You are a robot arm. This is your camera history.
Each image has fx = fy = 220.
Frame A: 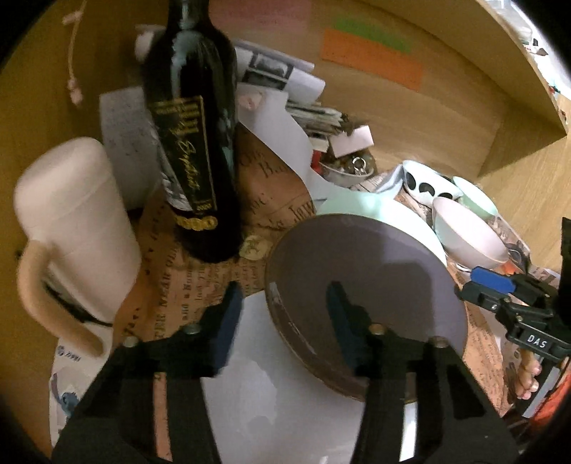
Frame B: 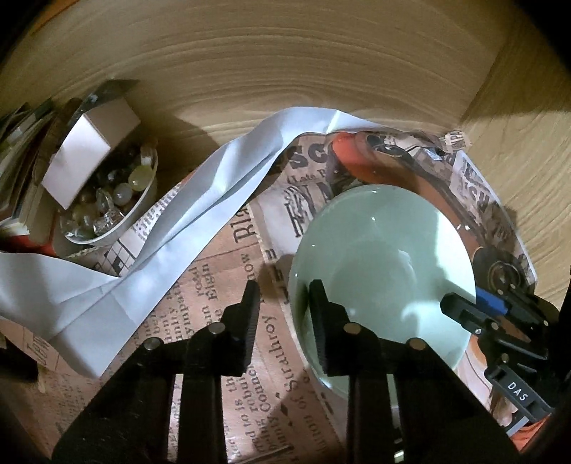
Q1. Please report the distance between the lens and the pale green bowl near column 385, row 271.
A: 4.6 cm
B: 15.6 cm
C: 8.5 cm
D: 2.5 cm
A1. B

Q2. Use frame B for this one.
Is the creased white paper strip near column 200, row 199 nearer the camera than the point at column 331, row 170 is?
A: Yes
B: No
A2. A

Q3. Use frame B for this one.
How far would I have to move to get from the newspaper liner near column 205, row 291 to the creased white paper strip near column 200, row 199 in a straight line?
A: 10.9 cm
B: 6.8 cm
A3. B

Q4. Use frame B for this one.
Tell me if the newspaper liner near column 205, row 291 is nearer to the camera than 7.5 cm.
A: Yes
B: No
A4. B

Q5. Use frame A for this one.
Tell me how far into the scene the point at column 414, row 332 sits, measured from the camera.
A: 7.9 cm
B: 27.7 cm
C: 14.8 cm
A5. C

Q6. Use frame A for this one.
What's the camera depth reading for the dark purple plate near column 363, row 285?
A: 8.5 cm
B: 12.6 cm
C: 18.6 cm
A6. C

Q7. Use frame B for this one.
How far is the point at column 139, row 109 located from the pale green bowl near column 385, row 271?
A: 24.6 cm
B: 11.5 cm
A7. A

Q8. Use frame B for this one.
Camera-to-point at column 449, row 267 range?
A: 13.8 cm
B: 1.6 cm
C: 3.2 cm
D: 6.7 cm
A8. A

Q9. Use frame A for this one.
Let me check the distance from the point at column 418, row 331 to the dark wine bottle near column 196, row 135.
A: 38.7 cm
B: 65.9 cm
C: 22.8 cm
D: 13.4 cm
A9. C

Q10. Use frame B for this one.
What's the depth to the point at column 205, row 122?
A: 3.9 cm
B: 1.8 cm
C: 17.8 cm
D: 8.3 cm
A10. C

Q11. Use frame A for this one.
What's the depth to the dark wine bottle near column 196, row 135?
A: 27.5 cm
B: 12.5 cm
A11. B

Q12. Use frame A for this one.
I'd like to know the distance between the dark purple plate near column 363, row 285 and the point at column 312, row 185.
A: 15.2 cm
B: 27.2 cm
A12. A

